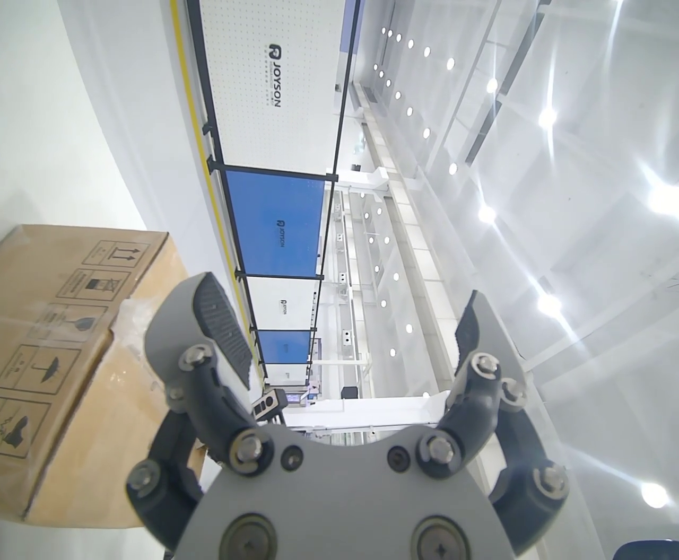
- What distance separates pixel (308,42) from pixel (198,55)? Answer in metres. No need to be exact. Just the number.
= 0.8
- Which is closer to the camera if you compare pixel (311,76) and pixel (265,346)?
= pixel (311,76)
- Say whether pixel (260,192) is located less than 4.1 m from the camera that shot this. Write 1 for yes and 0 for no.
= 1
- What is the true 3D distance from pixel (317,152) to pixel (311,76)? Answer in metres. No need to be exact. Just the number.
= 0.6
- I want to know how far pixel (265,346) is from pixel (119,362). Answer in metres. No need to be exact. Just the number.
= 4.9
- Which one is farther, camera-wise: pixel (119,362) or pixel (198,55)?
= pixel (198,55)
